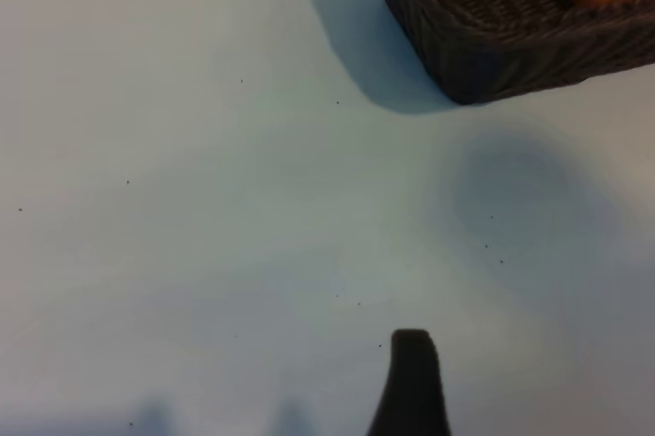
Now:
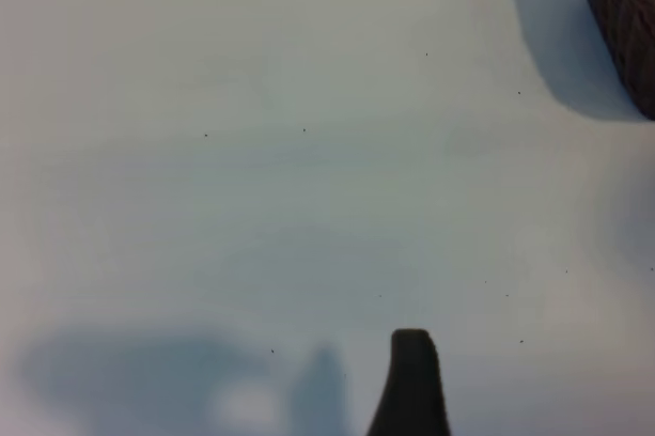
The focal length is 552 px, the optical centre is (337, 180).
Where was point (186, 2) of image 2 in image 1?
out of view
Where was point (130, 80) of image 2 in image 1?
out of view
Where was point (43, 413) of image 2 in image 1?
out of view
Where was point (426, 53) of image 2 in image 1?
[240, 79]
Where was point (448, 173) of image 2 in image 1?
[279, 197]
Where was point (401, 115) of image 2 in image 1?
[223, 147]
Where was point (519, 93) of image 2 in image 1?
[337, 102]
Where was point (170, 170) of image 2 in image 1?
out of view
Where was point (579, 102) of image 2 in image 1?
[393, 100]
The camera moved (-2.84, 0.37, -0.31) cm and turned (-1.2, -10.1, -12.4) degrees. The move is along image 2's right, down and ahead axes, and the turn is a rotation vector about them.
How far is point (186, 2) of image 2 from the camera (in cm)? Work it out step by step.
In image 1: out of view, so can't triangulate
Depth by eye ~ 26.2 cm
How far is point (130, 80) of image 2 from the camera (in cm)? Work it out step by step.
In image 1: out of view, so can't triangulate
Depth by eye ~ 23.8 cm
